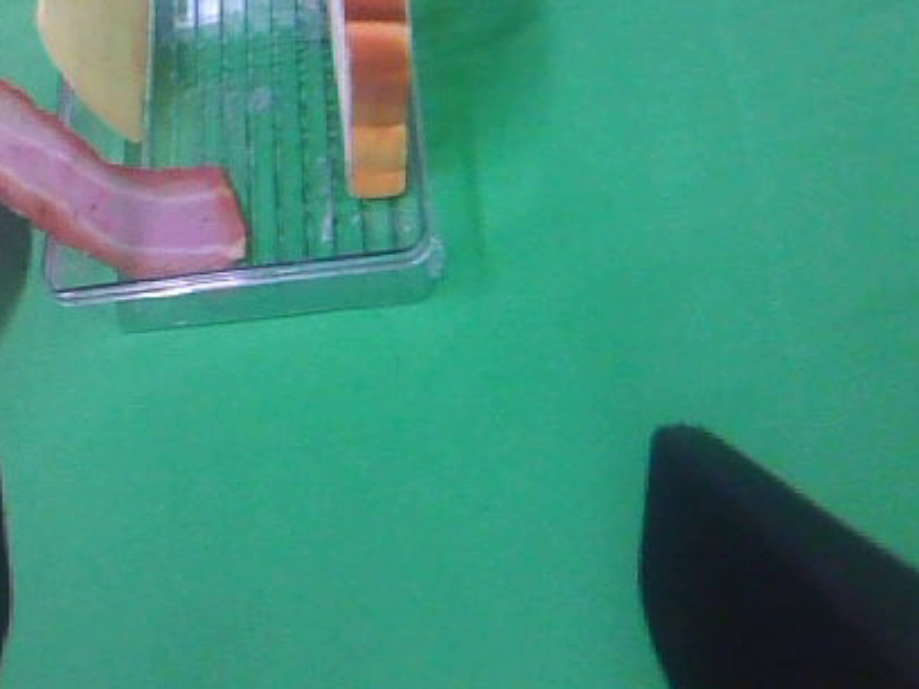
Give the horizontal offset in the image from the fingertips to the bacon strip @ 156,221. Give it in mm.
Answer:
Left by 51 mm
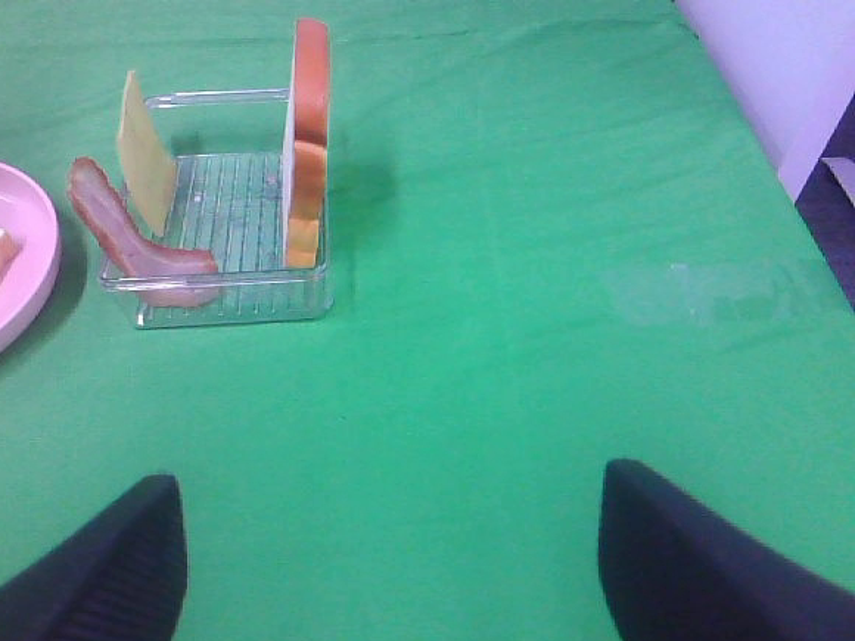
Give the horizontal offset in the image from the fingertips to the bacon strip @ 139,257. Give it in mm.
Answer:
Left by 144 mm
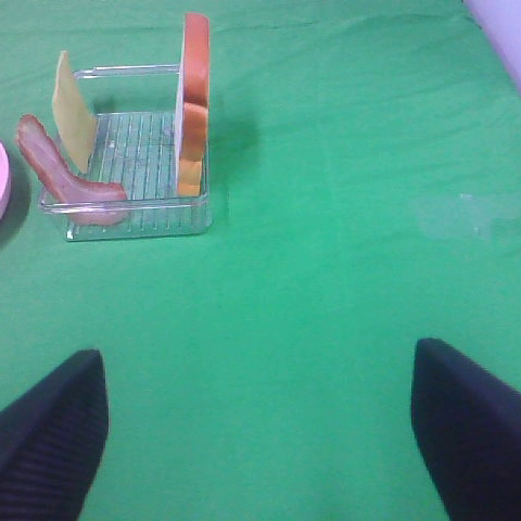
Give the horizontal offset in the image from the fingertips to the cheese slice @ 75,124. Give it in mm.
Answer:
Left by 156 mm
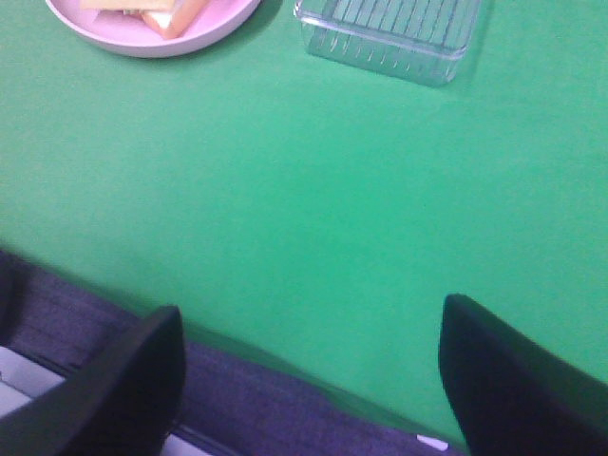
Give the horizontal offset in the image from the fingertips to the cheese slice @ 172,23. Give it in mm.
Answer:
Left by 103 mm
